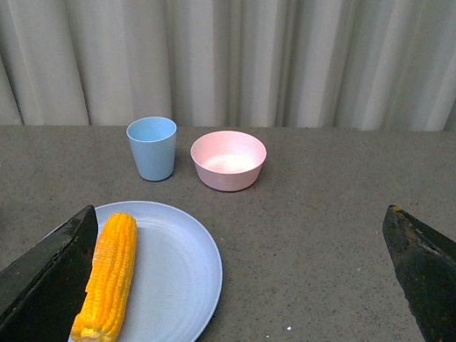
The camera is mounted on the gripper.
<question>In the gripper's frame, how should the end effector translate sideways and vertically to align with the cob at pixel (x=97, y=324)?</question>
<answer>Go 10.4 cm to the left and 23.0 cm down.</answer>
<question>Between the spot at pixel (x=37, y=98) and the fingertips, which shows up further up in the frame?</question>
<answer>In the frame, the spot at pixel (x=37, y=98) appears further up.</answer>
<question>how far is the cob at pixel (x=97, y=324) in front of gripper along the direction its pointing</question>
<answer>About 10.7 cm, forward only.</answer>
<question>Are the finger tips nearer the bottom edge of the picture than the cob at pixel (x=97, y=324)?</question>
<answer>No.</answer>
